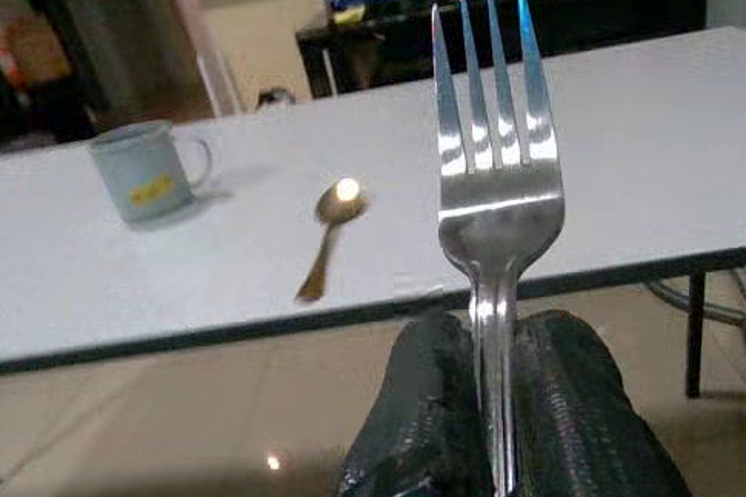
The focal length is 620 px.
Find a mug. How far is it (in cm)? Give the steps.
Position in the image: (137, 159)
Endpoints: (137, 123), (176, 208)
Apparent size = sqrt((176 - 137)^2 + (208 - 123)^2) = 94 px
Actual size ≈ 9.6 cm
Depth = focal length * actual size / apparent size = 620 * 9.6 / 94 = 63.3 cm
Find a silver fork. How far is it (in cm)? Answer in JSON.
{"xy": [502, 211], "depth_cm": 12.1}
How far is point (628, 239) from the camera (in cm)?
44.7
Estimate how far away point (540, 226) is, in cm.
12.1
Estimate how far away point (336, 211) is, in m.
0.549
